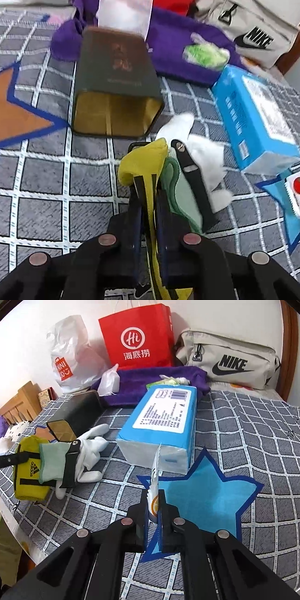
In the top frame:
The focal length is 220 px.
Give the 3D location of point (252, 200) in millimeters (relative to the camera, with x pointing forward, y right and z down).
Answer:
(248, 126, 63)

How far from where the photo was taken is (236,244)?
209 mm

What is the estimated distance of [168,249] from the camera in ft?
0.240

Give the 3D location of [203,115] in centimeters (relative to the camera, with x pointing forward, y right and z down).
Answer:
(30.5, 7.7, -4.9)

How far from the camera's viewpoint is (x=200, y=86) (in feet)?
1.136

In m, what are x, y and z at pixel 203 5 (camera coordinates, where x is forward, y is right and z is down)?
(0.437, 0.131, -0.343)

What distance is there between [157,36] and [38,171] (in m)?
0.339

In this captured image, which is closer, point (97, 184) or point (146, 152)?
point (146, 152)

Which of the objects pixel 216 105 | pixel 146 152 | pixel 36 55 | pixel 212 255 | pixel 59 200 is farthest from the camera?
pixel 216 105

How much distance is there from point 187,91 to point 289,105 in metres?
0.338

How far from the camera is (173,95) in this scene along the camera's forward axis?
301 millimetres

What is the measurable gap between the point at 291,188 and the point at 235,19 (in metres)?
0.420

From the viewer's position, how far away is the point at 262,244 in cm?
22.2

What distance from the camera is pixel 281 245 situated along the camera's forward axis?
0.754 ft

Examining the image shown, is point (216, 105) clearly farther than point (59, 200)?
Yes

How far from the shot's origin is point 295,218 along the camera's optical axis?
0.260 m

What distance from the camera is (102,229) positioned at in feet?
0.557

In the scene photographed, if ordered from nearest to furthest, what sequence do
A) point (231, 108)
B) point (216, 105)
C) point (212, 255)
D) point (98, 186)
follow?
point (212, 255) < point (98, 186) < point (231, 108) < point (216, 105)

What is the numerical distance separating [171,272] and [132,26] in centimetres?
32.4

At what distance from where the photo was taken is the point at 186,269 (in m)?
0.067

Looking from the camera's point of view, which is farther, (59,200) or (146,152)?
(59,200)

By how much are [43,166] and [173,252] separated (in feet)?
0.490

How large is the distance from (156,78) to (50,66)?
0.139 m
